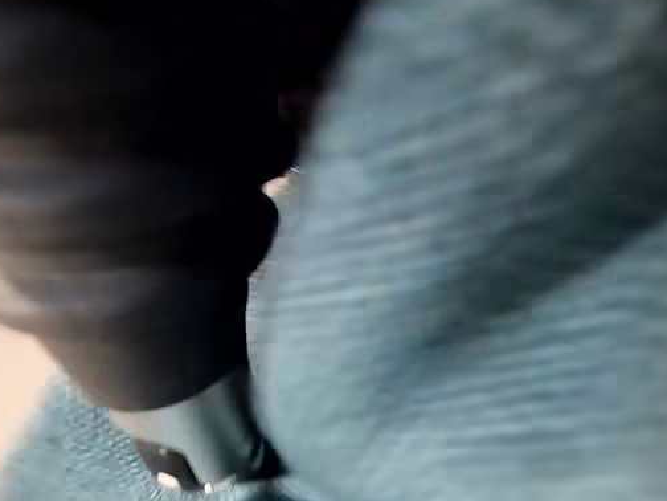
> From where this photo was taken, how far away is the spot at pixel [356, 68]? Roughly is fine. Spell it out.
six centimetres
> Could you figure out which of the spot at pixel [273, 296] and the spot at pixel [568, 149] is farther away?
the spot at pixel [273, 296]
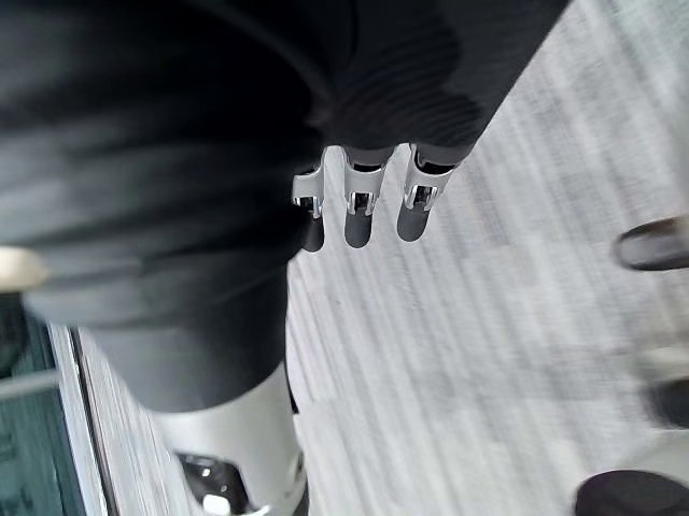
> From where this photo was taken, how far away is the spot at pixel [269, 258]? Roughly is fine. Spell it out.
six centimetres
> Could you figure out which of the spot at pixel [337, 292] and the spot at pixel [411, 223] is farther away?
the spot at pixel [337, 292]
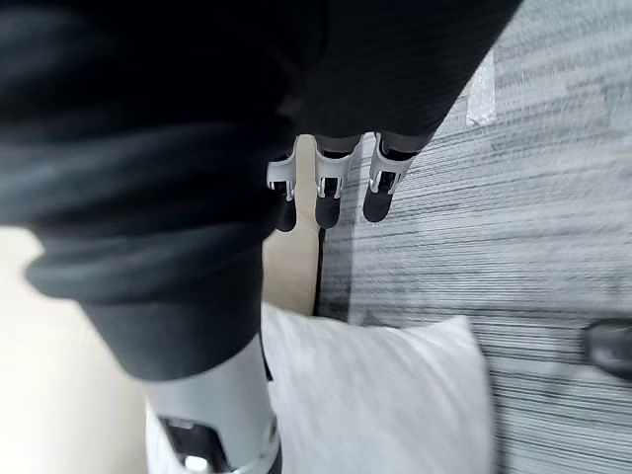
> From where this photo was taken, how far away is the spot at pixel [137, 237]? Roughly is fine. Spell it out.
five centimetres
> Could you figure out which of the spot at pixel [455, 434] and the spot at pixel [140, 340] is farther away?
the spot at pixel [455, 434]
